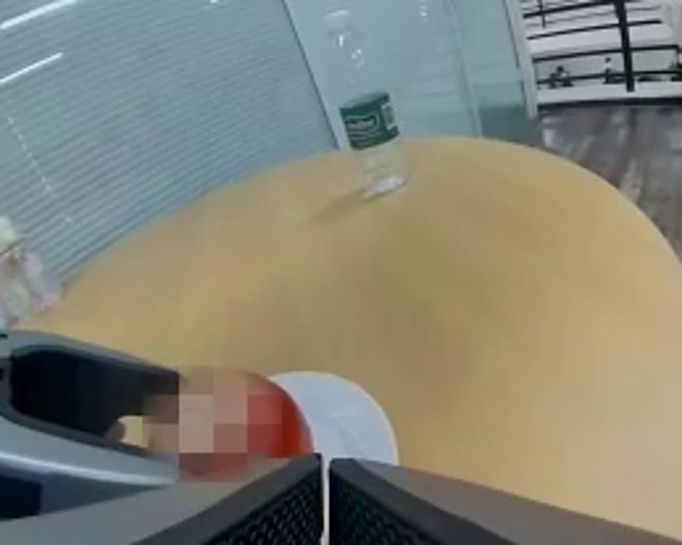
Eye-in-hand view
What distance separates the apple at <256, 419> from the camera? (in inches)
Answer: It's about 6.4 in away.
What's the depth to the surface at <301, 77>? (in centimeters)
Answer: Maybe 124.9 cm.
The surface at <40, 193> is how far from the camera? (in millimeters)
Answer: The surface at <40, 193> sits about 779 mm away.
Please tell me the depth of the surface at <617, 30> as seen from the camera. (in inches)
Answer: Around 88.5 in.
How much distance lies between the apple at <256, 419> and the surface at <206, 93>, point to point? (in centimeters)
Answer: About 109.5 cm, straight-line.
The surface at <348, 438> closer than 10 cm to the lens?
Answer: No
